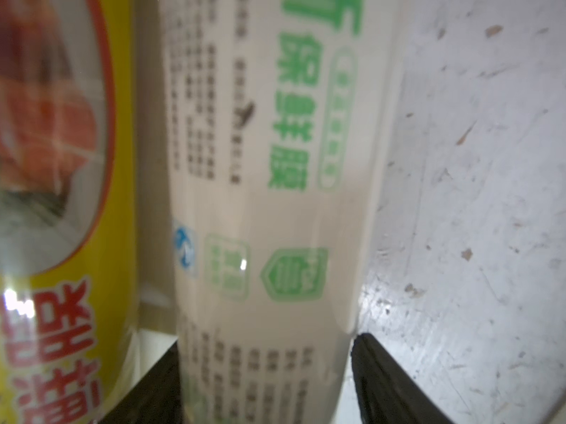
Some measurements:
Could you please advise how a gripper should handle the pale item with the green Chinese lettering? Grip it gently around its sides so that its printed wrapping isn't crushed or torn.
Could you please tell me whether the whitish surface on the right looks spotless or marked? Marked with brownish specks
distance from camera to the point near x=50, y=330 in millimeters? Looks like 56 mm.
From where this photo was taken, how far away is pixel x=478, y=310 in millimeters? Close to 100 mm.
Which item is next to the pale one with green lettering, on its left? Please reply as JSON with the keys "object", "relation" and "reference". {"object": "yellow package with a food picture", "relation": "left of", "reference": "pale item with green lettering"}
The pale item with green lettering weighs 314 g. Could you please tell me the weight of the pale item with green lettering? The pale item with green lettering weighs 314 g.
